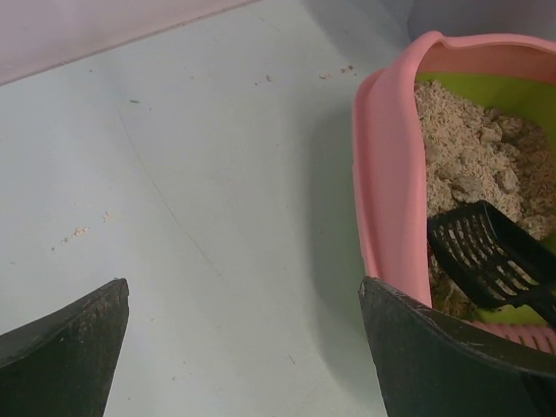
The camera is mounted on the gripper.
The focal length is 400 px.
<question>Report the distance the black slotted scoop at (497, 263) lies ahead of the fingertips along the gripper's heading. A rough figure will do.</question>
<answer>~14 cm</answer>
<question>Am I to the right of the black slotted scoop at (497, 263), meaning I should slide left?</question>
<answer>nope</answer>
